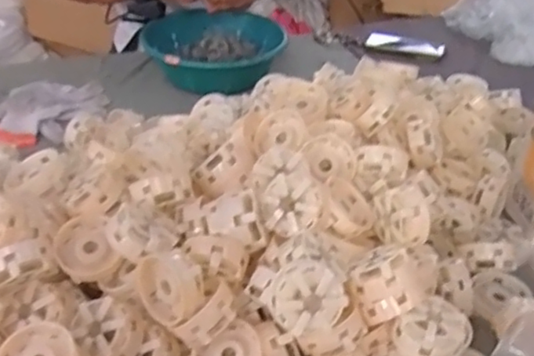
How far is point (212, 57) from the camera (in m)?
1.084
